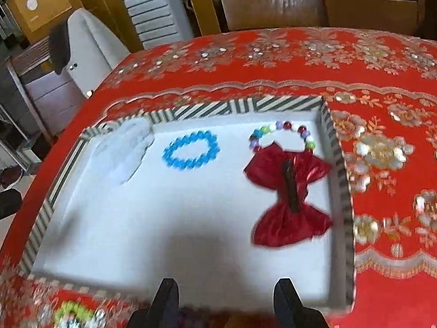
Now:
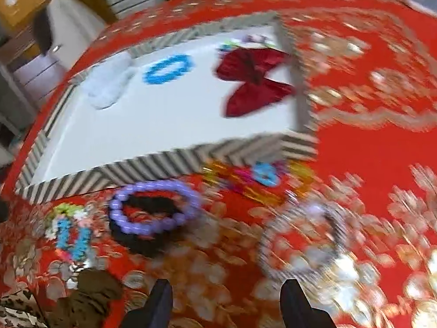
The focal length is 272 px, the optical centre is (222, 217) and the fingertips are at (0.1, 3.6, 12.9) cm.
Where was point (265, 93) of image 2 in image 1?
[301, 220]
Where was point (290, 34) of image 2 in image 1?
[333, 128]
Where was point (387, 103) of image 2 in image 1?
[424, 244]
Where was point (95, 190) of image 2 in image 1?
[107, 298]
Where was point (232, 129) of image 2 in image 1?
[262, 267]
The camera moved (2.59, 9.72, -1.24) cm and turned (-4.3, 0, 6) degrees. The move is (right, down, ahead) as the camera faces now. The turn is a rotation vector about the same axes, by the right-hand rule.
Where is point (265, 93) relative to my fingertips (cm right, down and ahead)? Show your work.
Same point in image 1: (301, 220)
Lens distortion: too large to triangulate
Estimated depth ≈ 22.4 cm
Right of the camera ≈ 3.9 cm
Down from the camera ≈ -11.2 cm
Offset = (right, down, depth) - fingertips = (3.9, -11.2, 22.4) - (0.1, 3.6, 12.9) = (3.8, -14.8, 9.5) cm
Between the fingers? no
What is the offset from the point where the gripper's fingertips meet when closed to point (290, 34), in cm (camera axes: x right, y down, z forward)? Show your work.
Same point in image 1: (333, 128)
Lens distortion: too large to triangulate
Estimated depth ≈ 23.1 cm
Right of the camera ≈ 7.2 cm
Down from the camera ≈ -19.2 cm
Offset = (right, down, depth) - fingertips = (7.2, -19.2, 23.1) - (0.1, 3.6, 12.9) = (7.1, -22.8, 10.2) cm
Between the fingers? no
